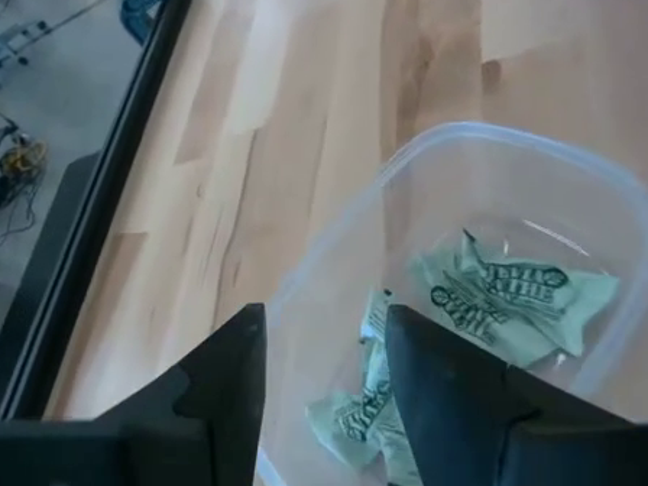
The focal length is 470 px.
| measured depth of the spot at pixel (258, 165) | 29.3 centimeters |
| range delta the spot at pixel (25, 132) minus the spot at pixel (521, 116) | 258.4 centimeters |
| sensor-to-spot at pixel (624, 169) distance | 18.8 centimeters |
